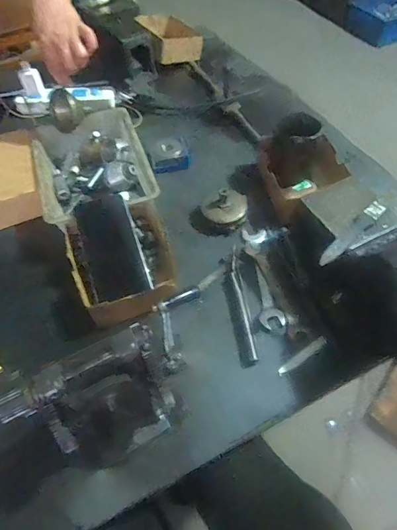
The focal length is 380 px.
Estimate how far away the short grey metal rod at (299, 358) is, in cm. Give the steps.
Opposite edges: (279, 375), (325, 339)
Real size parallel to the image plane ~ 7.7 cm
Apparent size = sqrt((325 - 279)**2 + (375 - 339)**2) = 58 px
Distance from the camera = focal length * real size / apparent size = 380 * 7.7 / 58 = 50.4 cm
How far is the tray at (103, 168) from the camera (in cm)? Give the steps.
Opposite edges: (37, 187), (146, 153)
Real size parallel to the image plane ~ 19.7 cm
Apparent size = sqrt((146 - 37)**2 + (187 - 153)**2) = 114 px
Distance from the camera = focal length * real size / apparent size = 380 * 19.7 / 114 = 65.7 cm
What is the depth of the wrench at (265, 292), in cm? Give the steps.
Opposite edges: (254, 232), (276, 332)
Real size parallel to the image plane ~ 15.4 cm
Apparent size = sqrt((276 - 254)**2 + (332 - 232)**2) = 102 px
Distance from the camera = focal length * real size / apparent size = 380 * 15.4 / 102 = 57.4 cm
